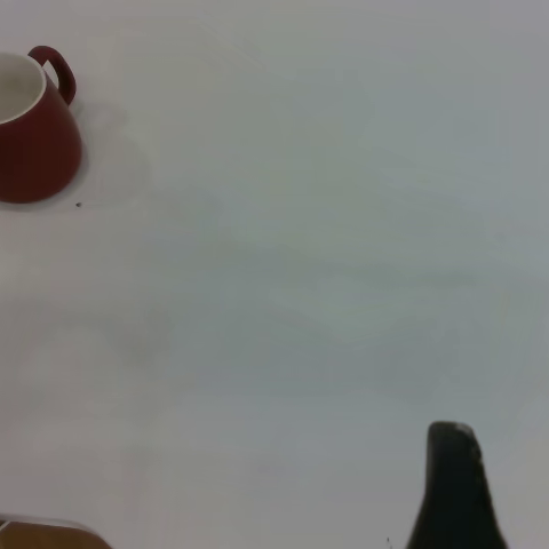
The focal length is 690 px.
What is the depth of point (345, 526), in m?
0.448
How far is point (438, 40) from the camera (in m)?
0.672
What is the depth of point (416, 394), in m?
0.493
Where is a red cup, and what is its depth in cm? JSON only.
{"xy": [29, 142], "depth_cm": 50.3}
